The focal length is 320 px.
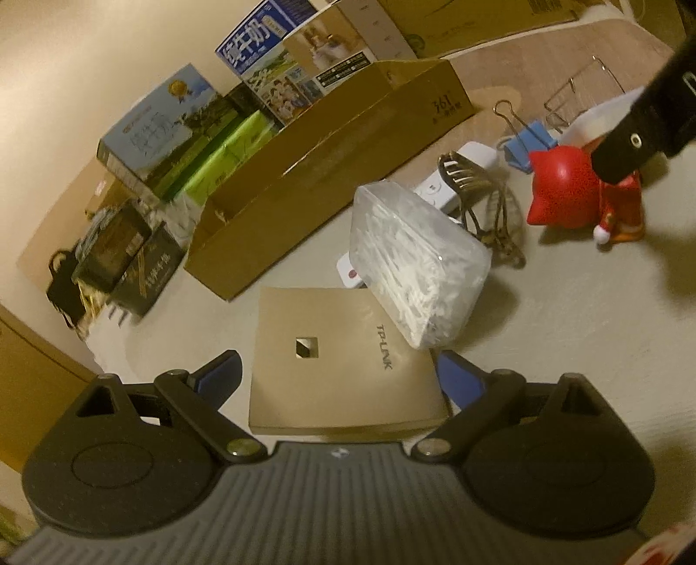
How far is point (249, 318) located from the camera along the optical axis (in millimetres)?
296

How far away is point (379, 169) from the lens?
296mm

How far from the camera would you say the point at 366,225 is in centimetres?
17.4

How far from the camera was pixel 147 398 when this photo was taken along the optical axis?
0.079 metres

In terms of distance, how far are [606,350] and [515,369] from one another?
0.046m

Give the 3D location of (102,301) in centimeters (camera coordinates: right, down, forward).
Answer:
(-88.2, 9.7, 97.4)

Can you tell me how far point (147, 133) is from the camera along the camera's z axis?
51.7cm

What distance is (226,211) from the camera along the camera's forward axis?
1.614 ft

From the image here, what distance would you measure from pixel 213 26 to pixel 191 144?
3.585 ft

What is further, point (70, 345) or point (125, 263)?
point (70, 345)

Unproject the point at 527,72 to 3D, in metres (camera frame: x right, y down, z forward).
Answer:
(0.220, -0.238, 0.276)

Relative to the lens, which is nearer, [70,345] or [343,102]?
[343,102]

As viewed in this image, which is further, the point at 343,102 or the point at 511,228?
the point at 343,102

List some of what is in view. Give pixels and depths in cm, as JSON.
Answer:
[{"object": "flat gold TP-LINK panel", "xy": [339, 365], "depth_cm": 14.6}]

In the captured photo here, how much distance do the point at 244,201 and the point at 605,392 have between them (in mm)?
507

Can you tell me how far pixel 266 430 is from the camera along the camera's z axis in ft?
0.398

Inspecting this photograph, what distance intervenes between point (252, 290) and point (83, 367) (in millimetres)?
1626

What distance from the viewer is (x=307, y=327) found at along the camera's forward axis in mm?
161
